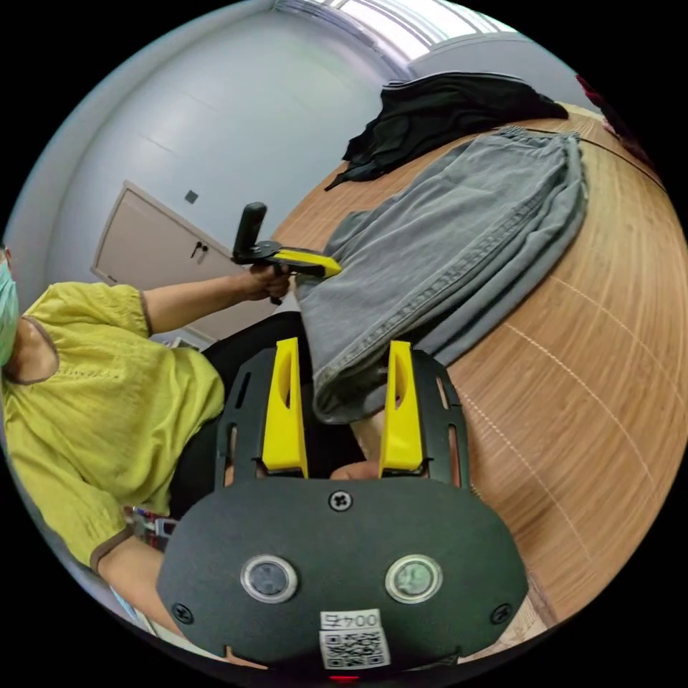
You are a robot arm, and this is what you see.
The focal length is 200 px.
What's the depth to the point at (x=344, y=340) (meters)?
Roughly 0.201 m.

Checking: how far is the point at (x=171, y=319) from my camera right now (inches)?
Roughly 12.4 in.

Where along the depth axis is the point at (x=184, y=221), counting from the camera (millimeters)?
Roughly 1126 mm.

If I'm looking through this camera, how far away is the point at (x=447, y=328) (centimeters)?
Roughly 13.2 cm.

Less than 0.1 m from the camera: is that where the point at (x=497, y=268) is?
No.

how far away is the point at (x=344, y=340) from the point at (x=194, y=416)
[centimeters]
Roughly 28.3 cm.

